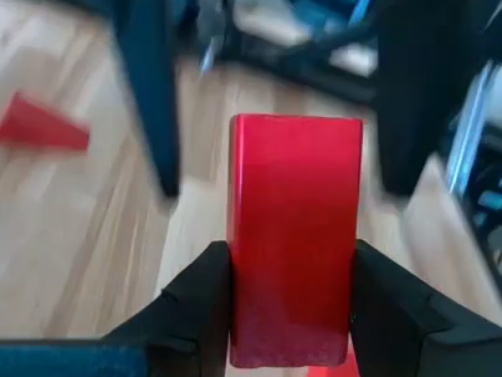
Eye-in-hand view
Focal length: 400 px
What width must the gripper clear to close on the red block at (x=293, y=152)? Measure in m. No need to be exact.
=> 0.03 metres.
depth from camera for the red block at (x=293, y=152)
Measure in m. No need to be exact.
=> 0.09 metres.
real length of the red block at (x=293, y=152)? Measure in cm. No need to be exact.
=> 6 centimetres.
